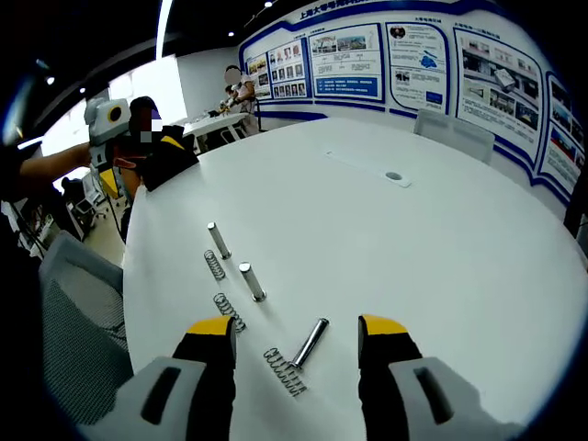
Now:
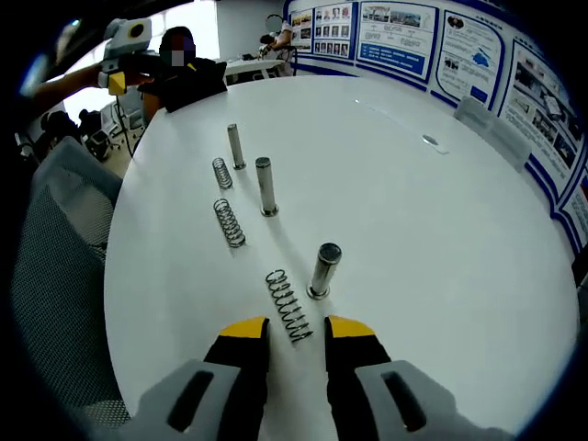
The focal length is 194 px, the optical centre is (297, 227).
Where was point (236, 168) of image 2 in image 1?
[223, 258]
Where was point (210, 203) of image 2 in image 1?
[209, 294]
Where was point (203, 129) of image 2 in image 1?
[185, 213]
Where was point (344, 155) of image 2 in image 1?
[314, 225]
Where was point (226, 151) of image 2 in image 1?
[212, 243]
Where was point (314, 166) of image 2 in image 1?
[289, 244]
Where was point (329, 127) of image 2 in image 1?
[297, 195]
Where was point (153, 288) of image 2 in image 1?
hidden
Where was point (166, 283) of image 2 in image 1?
hidden
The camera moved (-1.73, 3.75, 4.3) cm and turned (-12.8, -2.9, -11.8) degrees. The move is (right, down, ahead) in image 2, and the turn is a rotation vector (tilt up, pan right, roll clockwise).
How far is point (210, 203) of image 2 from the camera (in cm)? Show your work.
Same point in image 1: (209, 294)
Lens distortion: too large to triangulate
Depth ≈ 19.2 cm
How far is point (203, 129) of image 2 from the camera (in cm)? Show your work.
Same point in image 1: (185, 213)
Lens distortion: too large to triangulate
Depth ≈ 31.9 cm
